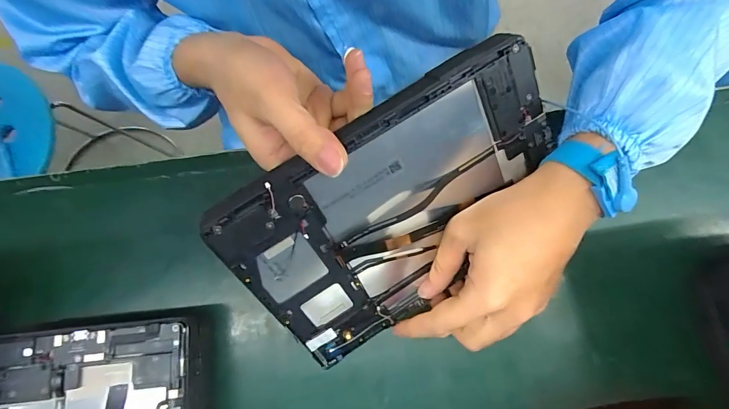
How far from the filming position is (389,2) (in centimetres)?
30.5

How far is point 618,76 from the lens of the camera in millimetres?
221

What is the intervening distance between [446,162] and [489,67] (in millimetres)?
69

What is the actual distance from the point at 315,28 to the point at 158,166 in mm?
193

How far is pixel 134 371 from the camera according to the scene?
11.01 inches

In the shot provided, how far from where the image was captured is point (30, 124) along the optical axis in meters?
0.676

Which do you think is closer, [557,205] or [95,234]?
[557,205]

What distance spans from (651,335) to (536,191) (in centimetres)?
19.7

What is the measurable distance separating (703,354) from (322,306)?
30.9 centimetres

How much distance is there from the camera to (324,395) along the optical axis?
313mm

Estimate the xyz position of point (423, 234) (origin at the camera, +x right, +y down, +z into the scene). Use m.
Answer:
(0.044, 0.022, 0.270)

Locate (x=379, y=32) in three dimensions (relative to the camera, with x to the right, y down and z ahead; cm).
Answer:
(1.5, -16.2, 34.3)

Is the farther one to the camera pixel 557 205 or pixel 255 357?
pixel 255 357

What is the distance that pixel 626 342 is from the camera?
309 millimetres

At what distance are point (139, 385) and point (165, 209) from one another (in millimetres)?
147

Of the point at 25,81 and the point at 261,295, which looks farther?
the point at 25,81

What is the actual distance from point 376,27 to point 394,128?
0.153m

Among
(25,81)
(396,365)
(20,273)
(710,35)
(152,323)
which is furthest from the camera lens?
(25,81)

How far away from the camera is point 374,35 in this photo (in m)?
0.345

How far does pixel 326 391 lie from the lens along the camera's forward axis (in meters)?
0.313

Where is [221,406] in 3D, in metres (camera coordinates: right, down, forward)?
(-0.117, 0.166, 0.316)

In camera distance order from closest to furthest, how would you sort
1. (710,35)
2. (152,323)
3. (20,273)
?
(710,35), (152,323), (20,273)

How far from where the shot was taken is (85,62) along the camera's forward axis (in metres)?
0.311
